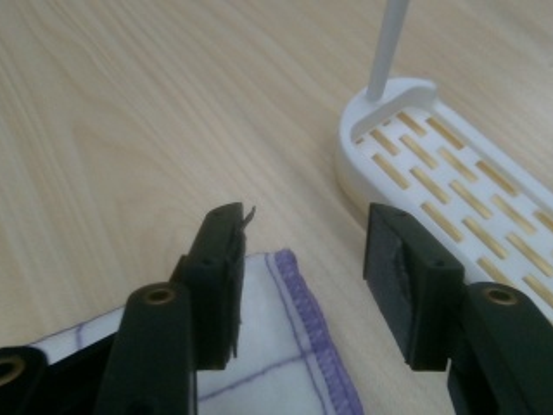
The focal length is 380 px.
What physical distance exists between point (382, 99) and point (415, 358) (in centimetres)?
13.2

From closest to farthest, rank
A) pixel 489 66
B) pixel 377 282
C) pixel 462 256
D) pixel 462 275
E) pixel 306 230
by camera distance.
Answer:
pixel 462 275 → pixel 377 282 → pixel 462 256 → pixel 306 230 → pixel 489 66

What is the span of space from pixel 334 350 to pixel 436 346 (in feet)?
0.257

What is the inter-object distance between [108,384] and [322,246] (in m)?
0.127

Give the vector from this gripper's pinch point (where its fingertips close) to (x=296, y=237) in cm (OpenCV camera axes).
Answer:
(0.2, 0.7, 5.8)

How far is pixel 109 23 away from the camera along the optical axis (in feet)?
0.756

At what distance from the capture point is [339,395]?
14.1 cm

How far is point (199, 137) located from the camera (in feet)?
0.638

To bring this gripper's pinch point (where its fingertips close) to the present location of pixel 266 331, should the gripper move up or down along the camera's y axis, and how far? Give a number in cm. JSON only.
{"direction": "down", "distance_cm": 4.4}

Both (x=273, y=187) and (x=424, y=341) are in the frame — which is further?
(x=273, y=187)

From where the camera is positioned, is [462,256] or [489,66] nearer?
[462,256]

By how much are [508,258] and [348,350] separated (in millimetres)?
74

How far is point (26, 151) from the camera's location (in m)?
0.193

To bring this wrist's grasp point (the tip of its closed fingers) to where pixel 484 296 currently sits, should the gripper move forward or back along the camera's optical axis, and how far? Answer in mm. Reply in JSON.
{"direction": "back", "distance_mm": 45}

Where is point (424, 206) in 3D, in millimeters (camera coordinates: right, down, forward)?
(62, 0, 160)

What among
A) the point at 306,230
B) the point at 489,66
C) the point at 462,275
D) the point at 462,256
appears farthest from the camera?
the point at 489,66

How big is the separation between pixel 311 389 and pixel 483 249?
0.288 ft

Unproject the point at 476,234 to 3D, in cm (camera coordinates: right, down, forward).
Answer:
(8.2, 1.1, 15.6)

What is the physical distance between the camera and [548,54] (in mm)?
214

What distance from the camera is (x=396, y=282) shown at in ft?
0.279

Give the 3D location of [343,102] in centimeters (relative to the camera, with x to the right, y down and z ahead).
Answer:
(3.5, -5.6, 20.2)

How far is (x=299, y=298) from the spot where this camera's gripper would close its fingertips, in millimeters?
55

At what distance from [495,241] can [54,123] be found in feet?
0.730

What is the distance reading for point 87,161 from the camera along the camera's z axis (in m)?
0.189

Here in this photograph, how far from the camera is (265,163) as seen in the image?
7.37 inches

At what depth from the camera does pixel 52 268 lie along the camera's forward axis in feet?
0.546
